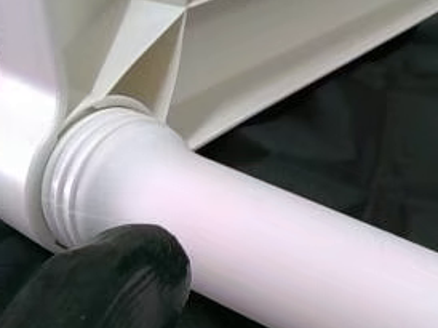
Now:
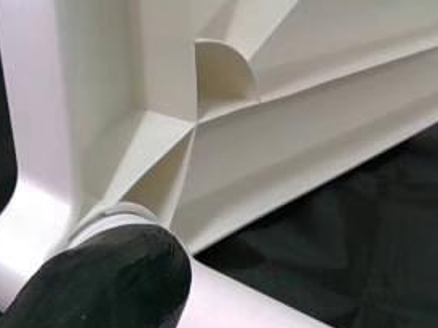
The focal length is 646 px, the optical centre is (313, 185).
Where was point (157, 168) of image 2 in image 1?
[147, 58]
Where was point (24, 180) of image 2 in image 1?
[5, 75]
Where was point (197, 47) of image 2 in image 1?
out of view
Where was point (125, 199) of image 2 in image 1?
[115, 92]
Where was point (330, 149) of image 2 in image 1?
[332, 37]
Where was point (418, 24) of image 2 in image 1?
out of view
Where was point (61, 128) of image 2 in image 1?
[38, 16]
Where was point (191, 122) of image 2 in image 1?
[180, 7]
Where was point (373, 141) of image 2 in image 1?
[377, 28]
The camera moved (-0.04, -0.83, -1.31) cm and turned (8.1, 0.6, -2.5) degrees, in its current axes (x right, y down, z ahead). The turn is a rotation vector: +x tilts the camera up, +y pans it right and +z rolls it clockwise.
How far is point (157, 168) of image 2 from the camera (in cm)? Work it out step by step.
Same point in image 1: (147, 58)
Lens distortion: small
With the camera's turn undone = (147, 58) rotated by (-8.1, -0.6, 2.5) degrees = (146, 144)
Parallax in y = 144 - 168 = -24 px
Pixels from centre = 144 - 185 = -41 px
Depth = (focal length · move down - pixels from centre · move ahead) / parallax = (646 · (-0.83) - (-41) · (-1.31)) / (-24) = (-536.18 - 53.71) / (-24) = -589.89 / (-24) = 24.6 cm
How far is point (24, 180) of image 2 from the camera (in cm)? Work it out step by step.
Same point in image 1: (5, 75)
Lens distortion: small
With the camera's turn undone = (5, 75) rotated by (-8.1, -0.6, 2.5) degrees = (5, 154)
Parallax in y = 154 - 180 = -26 px
Pixels from centre = 154 - 185 = -31 px
Depth = (focal length · move down - pixels from centre · move ahead) / parallax = (646 · (-0.83) - (-31) · (-1.31)) / (-26) = (-536.18 - 40.61) / (-26) = -576.79 / (-26) = 22.2 cm
